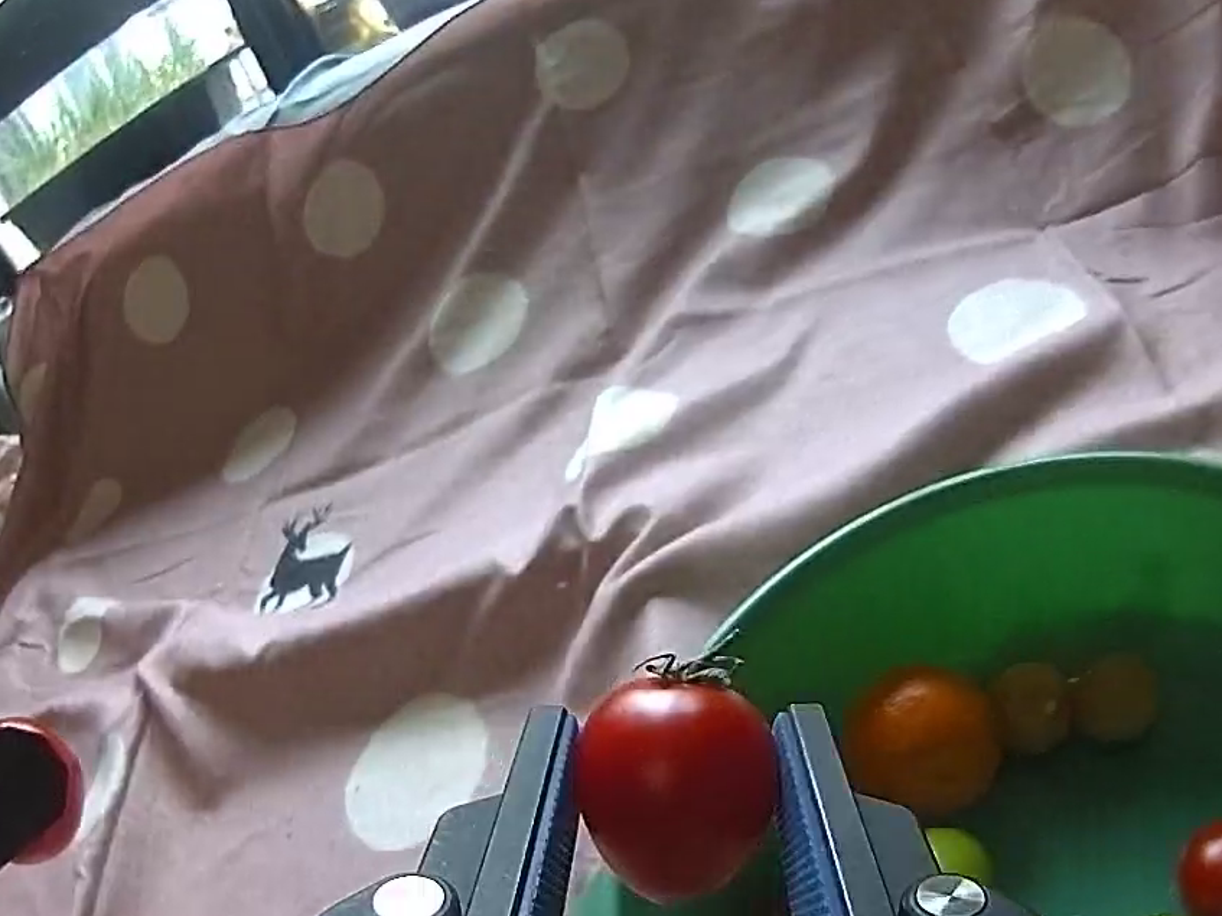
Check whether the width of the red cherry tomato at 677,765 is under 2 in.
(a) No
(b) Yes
b
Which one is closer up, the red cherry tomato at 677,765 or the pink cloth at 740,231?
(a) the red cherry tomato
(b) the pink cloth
a
